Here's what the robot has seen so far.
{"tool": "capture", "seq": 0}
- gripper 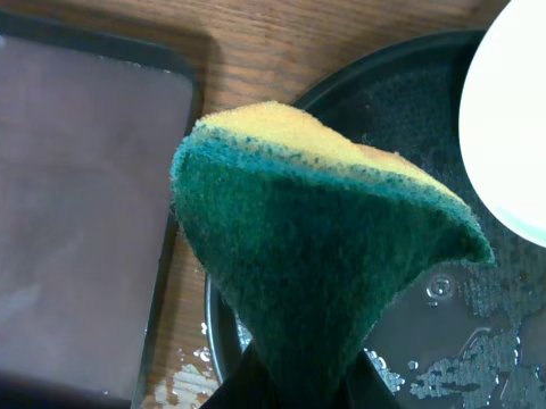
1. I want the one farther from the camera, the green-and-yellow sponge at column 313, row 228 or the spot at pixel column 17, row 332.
The spot at pixel column 17, row 332, it's more distant.
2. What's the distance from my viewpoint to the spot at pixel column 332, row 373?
Estimated at 65 millimeters.
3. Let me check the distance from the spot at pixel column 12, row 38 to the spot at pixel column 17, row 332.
I get 211 millimeters.
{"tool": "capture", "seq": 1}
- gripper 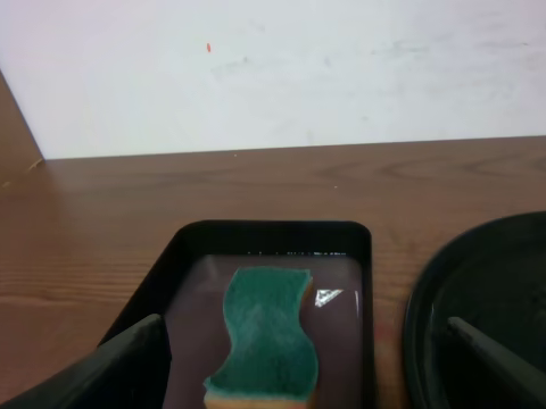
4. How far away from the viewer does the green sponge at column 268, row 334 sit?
265 millimeters, roughly.
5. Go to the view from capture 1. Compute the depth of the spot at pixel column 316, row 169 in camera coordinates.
Somewhere near 540 millimeters.
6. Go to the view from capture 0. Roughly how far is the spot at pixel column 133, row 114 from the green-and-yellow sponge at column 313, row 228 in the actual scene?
That's roughly 242 millimeters.
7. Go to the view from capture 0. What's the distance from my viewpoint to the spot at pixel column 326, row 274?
Approximately 59 millimeters.
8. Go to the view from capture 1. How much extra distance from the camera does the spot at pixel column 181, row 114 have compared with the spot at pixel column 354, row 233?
About 279 millimeters.
